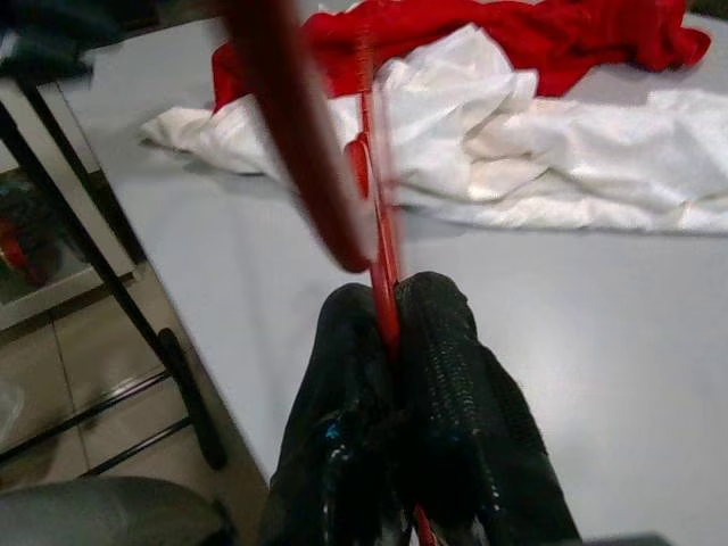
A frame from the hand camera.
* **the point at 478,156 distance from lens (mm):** 359
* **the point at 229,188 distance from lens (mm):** 353
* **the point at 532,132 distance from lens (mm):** 343
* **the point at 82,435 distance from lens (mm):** 974
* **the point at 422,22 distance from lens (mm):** 418
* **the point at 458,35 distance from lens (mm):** 381
